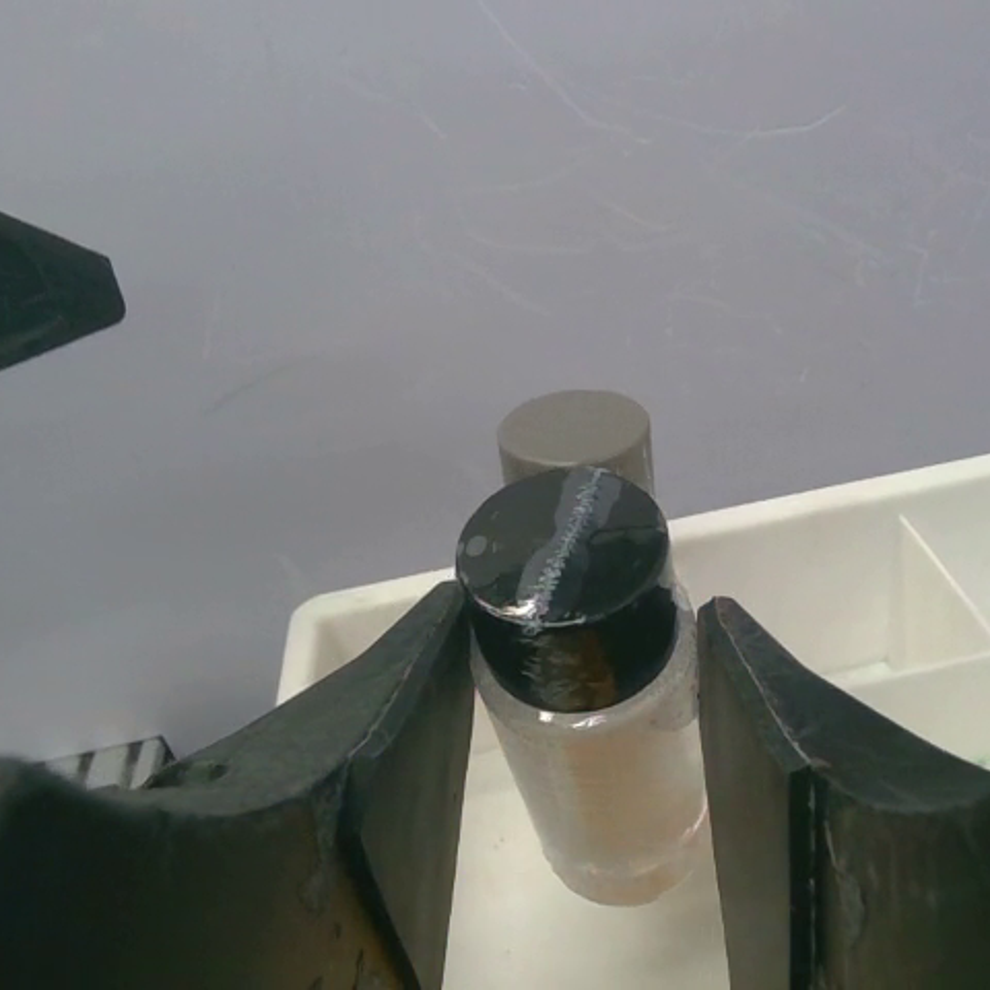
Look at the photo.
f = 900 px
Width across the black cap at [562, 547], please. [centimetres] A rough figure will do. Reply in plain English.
The physical width of the black cap at [562, 547] comes out to 3 centimetres.
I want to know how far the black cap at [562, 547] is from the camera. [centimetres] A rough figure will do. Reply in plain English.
The depth of the black cap at [562, 547] is 12 centimetres.
